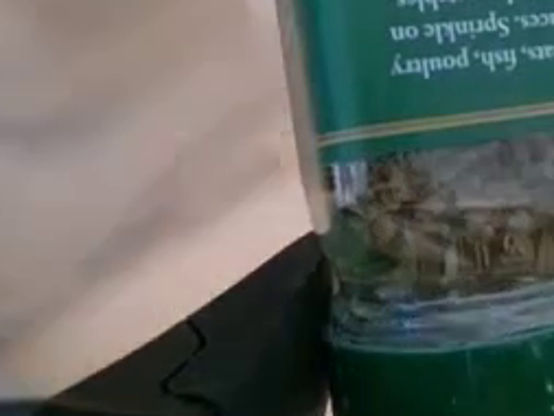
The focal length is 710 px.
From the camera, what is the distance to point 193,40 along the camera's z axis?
22.5 cm

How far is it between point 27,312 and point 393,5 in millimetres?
188

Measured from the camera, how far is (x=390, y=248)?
79 mm

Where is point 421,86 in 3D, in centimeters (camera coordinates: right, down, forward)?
(1.6, -1.3, 7.6)

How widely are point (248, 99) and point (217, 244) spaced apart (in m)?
0.048

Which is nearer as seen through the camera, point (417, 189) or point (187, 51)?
point (417, 189)

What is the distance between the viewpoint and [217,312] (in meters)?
0.082

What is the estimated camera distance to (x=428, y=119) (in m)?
0.076

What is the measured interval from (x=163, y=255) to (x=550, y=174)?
177 millimetres

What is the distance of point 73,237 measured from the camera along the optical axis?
0.233m

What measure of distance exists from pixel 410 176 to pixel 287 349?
0.023 meters

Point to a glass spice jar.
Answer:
(474, 75)

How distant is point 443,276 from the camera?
0.079 m

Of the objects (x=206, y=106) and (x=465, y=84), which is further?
(x=206, y=106)

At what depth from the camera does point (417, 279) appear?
79mm

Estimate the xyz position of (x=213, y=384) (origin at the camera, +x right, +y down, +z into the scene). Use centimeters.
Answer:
(-0.5, 1.6, 6.7)

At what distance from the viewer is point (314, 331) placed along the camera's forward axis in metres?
0.088

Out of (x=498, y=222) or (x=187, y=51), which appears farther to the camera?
(x=187, y=51)
